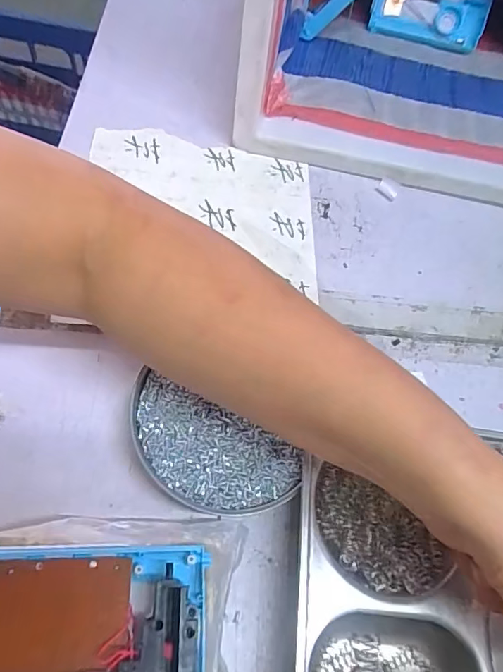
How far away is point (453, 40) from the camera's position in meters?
0.56

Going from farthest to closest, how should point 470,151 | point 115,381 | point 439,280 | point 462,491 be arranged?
point 470,151 > point 439,280 > point 115,381 > point 462,491

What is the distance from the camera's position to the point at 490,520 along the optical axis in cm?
19.6

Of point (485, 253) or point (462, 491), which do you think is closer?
point (462, 491)

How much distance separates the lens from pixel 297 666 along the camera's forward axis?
0.29m

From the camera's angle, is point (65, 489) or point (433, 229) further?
point (433, 229)

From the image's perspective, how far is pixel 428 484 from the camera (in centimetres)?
20.5

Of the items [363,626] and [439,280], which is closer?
[363,626]

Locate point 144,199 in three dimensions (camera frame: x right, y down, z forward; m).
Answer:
(-0.056, -0.072, 0.245)

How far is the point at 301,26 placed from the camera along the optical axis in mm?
525

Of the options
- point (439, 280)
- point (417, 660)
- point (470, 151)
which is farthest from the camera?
point (470, 151)

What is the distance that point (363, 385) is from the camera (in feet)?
0.70

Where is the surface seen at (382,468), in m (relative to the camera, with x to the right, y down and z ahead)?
(0.061, 0.061, 0.222)

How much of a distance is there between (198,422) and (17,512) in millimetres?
128

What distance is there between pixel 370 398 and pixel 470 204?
1.152ft

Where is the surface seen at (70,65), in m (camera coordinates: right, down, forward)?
(-0.391, -0.586, 1.008)

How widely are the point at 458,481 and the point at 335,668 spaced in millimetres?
165

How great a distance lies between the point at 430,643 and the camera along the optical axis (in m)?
0.30

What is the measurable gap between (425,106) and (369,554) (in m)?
0.45

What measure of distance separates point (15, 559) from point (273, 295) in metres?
0.20

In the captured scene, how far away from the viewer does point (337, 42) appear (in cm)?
55.2

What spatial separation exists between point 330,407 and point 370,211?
297mm

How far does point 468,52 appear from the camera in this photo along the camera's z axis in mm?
567
